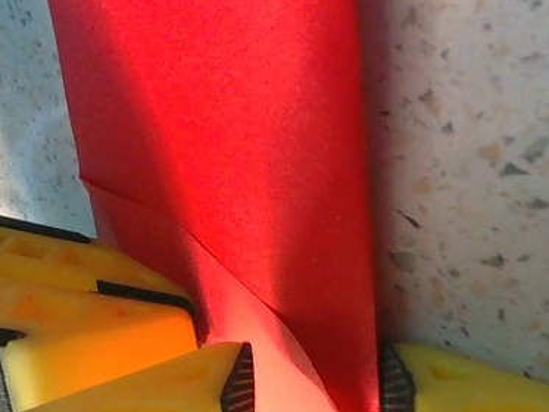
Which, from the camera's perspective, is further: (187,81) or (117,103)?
(117,103)

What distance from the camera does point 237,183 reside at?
102 mm

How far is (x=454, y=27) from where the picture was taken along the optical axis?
0.217 feet

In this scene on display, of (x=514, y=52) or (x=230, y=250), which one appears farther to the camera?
(x=230, y=250)

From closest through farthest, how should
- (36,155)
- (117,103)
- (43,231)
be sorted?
1. (117,103)
2. (43,231)
3. (36,155)

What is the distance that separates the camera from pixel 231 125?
9.7cm

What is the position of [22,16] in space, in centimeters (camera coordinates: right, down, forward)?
(-6.3, -4.8, 14.4)

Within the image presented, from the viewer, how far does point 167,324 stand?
118 millimetres

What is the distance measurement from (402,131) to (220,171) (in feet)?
0.126

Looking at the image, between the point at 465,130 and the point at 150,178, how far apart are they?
0.073 meters

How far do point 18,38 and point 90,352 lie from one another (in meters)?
0.090

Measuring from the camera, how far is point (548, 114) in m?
0.062

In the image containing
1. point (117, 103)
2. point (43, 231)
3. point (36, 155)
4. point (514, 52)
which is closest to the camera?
point (514, 52)

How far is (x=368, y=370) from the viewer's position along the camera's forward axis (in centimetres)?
9.5

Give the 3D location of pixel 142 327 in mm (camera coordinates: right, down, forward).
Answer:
(-25, 23, 113)

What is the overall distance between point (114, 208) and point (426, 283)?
8.4 cm

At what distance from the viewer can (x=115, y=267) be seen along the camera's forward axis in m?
0.135

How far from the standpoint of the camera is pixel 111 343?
0.353 ft

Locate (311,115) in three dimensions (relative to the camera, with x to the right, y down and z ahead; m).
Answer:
(0.005, -0.013, 0.084)

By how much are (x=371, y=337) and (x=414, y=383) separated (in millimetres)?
18

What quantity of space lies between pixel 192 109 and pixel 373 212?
1.53 inches

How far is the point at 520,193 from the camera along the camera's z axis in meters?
0.068
